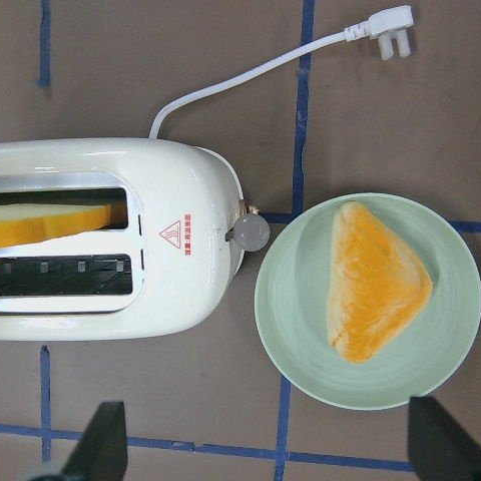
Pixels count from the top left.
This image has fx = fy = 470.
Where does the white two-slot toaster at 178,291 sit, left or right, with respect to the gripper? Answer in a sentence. Horizontally, the white two-slot toaster at 178,291 is offset from the gripper to the left.
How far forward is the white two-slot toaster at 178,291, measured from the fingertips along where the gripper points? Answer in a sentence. Moving straight along its axis, the tool tip reaches the level of the white two-slot toaster at 178,291 after 0.132 m.
